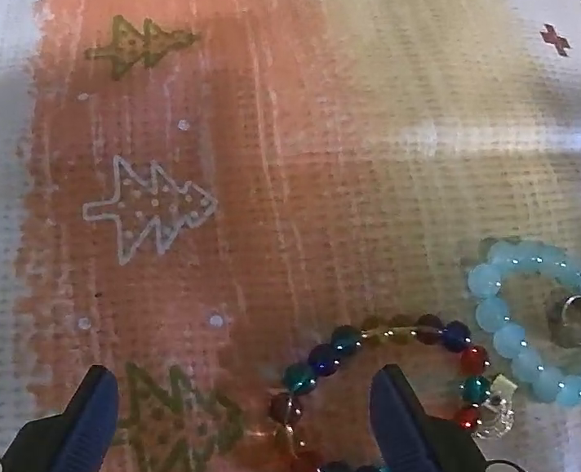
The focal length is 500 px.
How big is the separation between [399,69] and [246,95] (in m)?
0.062

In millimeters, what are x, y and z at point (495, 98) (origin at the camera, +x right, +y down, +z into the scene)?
(85, -56, 188)

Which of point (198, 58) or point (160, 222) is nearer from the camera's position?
point (160, 222)

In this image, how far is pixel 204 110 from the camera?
0.165 m

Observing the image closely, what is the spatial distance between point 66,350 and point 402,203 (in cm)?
11.6

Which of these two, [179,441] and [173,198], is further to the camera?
[173,198]

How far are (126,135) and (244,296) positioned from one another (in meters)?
0.066

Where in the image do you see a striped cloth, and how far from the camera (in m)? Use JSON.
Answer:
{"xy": [152, 81], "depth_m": 0.165}

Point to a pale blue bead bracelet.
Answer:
(547, 322)

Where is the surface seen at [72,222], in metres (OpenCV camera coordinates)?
(-0.067, -0.004, 0.143)

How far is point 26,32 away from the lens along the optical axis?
0.536 ft

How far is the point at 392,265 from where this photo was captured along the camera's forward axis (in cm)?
15.8

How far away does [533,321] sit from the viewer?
160 millimetres

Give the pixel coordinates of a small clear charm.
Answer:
(494, 415)

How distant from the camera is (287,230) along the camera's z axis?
0.156 meters

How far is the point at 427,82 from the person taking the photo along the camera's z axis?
0.185 metres

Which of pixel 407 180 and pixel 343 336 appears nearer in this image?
pixel 343 336

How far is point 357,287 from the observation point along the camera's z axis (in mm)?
154

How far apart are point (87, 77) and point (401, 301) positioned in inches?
5.16

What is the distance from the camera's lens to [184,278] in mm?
145
